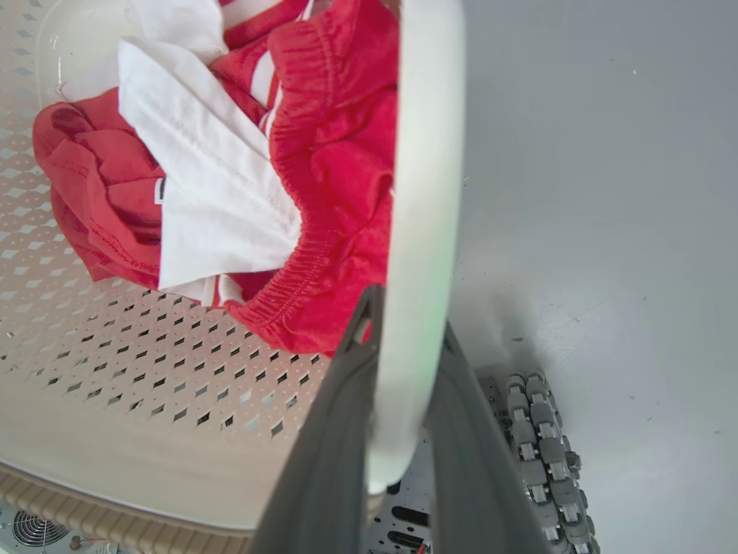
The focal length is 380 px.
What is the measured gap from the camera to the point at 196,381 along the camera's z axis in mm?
205

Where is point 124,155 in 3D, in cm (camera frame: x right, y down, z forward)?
(-14.1, -7.1, 22.4)

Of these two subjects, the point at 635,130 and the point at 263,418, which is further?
the point at 635,130

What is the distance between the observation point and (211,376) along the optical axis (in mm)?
208

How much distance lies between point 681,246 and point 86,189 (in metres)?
0.407

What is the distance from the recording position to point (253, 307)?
0.180m

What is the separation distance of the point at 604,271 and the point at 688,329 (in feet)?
0.281

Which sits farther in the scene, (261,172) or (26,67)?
(26,67)

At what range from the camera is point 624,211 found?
0.886 ft

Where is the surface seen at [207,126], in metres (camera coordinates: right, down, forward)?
(-0.075, -0.070, 0.179)

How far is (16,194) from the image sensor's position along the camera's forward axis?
251 mm

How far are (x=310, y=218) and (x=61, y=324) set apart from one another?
17.2 cm

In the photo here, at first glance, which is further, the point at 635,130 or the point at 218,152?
the point at 635,130

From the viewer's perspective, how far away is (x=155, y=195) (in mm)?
208

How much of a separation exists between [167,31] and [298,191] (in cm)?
12.8

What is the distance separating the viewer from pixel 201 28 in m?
0.200

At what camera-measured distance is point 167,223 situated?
19.2cm

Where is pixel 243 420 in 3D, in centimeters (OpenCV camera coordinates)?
(-6.1, 6.9, 18.7)

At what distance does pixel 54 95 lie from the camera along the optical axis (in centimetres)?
26.1

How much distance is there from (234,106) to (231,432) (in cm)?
15.4

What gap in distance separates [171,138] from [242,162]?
35 millimetres
